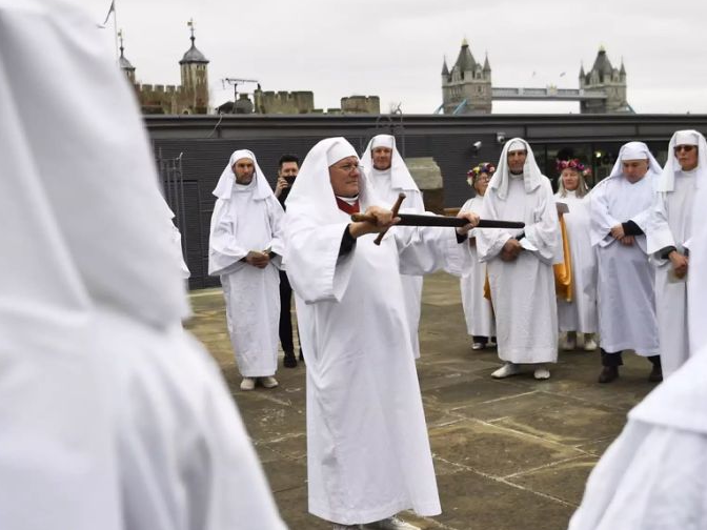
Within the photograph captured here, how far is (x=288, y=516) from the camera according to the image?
5.43 metres

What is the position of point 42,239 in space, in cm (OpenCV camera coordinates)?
(-38, -3, 122)

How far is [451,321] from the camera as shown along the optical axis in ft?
41.2

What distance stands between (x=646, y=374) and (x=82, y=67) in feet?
27.4

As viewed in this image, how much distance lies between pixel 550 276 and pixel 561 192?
2.19 m

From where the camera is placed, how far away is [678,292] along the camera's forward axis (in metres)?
7.95

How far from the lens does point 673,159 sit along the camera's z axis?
322 inches

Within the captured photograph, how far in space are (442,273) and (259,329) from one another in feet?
31.9

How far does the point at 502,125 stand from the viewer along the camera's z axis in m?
24.4

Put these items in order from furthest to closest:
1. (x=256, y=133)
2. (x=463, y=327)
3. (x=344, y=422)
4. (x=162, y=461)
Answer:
(x=256, y=133)
(x=463, y=327)
(x=344, y=422)
(x=162, y=461)

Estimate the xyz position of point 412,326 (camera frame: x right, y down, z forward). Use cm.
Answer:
(55, 57, 913)

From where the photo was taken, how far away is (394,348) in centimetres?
488

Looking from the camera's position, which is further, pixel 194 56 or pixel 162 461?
pixel 194 56

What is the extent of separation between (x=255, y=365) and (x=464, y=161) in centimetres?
1522

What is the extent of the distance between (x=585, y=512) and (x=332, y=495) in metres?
3.08

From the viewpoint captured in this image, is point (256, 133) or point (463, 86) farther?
point (463, 86)

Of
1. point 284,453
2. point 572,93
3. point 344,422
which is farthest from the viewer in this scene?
point 572,93

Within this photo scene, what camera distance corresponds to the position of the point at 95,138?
1295mm

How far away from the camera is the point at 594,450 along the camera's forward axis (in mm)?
6510

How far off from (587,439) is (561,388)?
170cm

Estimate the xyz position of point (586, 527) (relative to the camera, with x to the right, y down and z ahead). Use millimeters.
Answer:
(426, 479, 1820)

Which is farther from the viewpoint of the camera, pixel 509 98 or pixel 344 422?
pixel 509 98

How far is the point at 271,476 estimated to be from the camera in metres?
6.16
